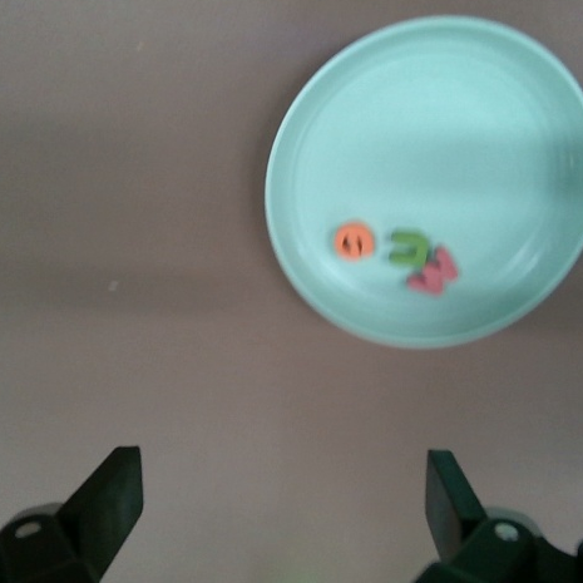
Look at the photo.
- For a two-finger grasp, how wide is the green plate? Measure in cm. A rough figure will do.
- 20 cm
